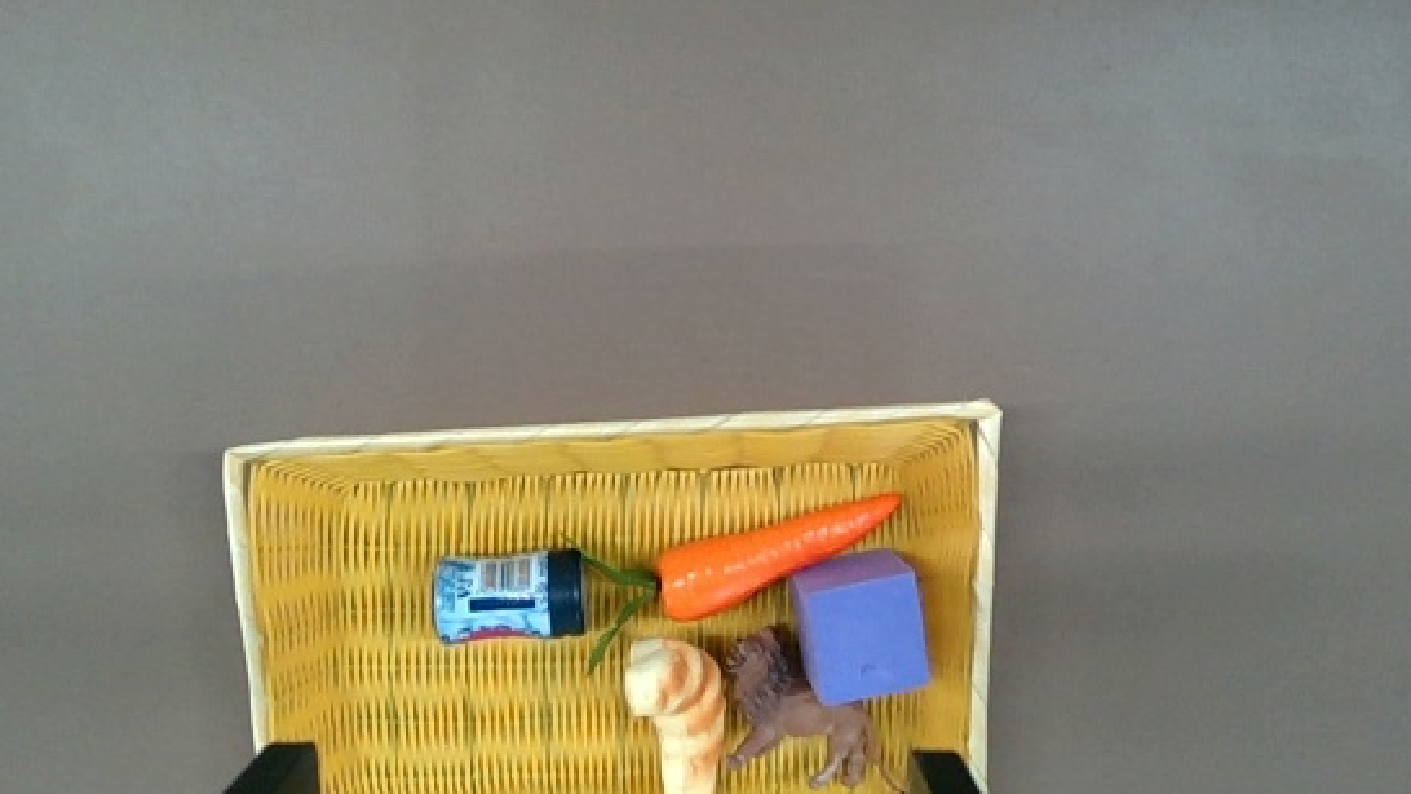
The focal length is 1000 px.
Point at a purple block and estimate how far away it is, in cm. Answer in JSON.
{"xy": [854, 598], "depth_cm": 51.4}
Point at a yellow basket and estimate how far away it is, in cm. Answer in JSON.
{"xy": [492, 784], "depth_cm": 58.5}
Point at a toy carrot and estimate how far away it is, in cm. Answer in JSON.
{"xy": [711, 572], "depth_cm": 53.9}
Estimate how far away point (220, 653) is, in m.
0.57
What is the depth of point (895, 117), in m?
0.54
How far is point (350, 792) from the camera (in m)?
0.58
